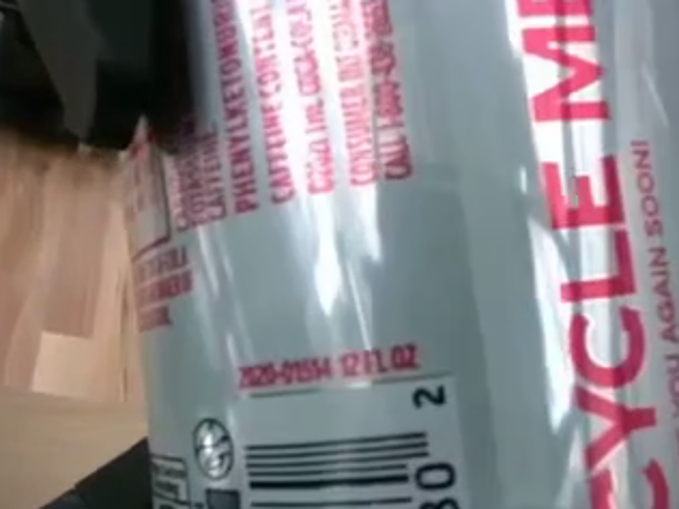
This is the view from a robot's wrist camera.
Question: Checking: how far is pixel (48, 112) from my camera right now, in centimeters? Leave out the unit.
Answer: 57.5

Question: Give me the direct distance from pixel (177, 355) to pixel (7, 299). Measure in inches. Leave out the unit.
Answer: 17.5

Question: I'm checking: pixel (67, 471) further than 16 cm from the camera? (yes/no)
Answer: Yes.

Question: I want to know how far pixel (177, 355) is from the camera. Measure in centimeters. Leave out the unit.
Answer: 6.6

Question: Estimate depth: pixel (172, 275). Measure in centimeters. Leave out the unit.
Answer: 6.7

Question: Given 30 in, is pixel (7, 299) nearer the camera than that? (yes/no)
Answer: Yes.

